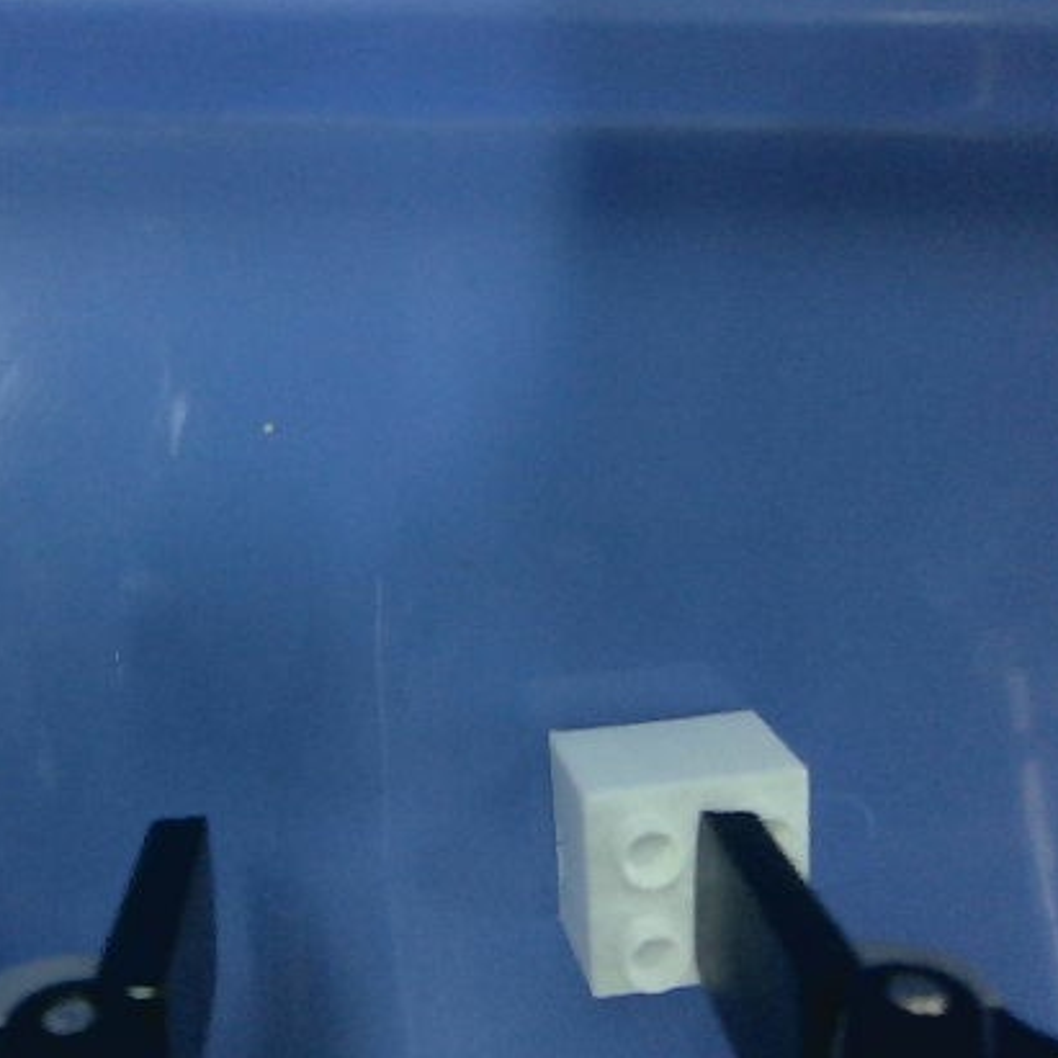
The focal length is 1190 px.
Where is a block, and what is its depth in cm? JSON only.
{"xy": [634, 786], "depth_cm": 16.4}
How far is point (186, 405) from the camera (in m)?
0.167
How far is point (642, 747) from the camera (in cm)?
17.4
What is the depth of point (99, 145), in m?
0.159
